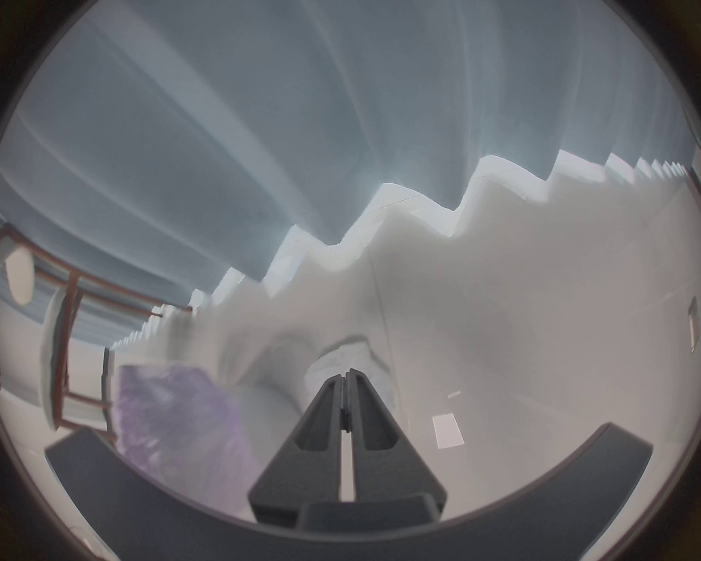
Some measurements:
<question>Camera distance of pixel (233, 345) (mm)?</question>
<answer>Pixel (233, 345) sits about 394 mm away.</answer>
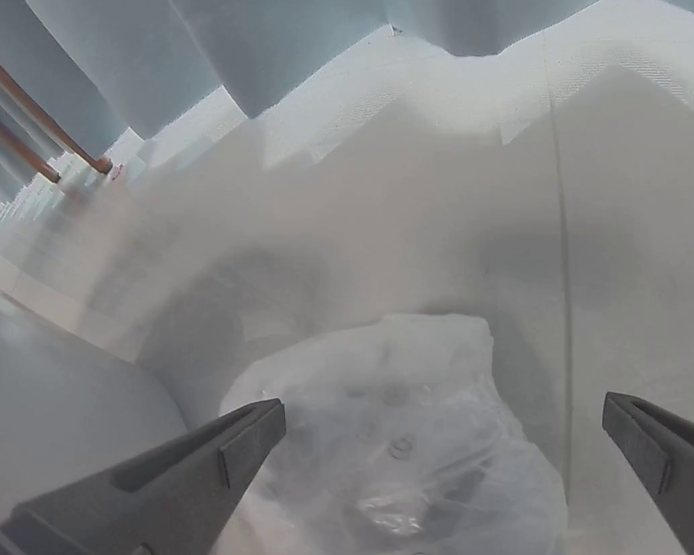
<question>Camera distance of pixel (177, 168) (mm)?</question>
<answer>Pixel (177, 168) sits about 375 mm away.</answer>
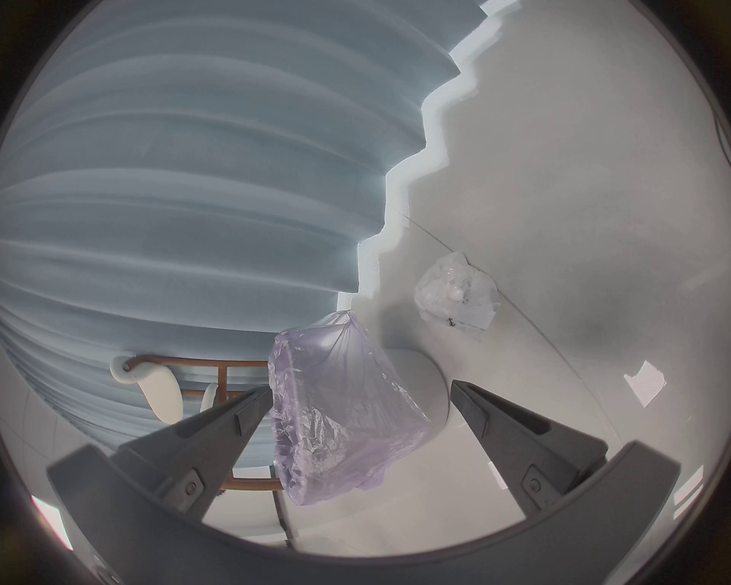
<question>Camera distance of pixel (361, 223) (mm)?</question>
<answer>Pixel (361, 223) sits about 434 mm away.</answer>
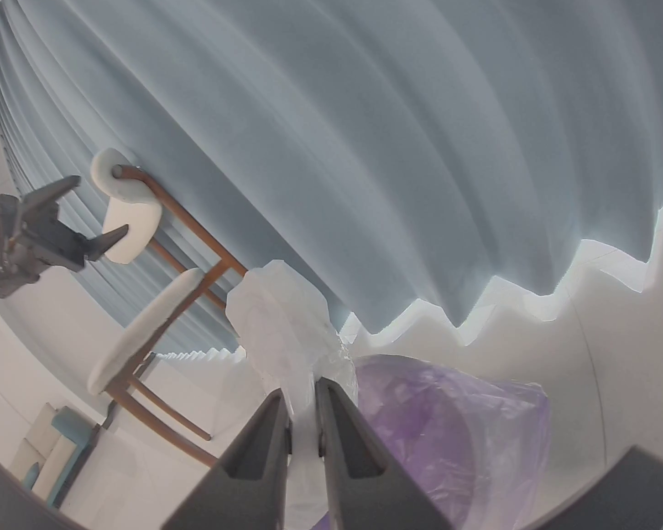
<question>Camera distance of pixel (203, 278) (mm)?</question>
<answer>Pixel (203, 278) sits about 525 mm away.</answer>
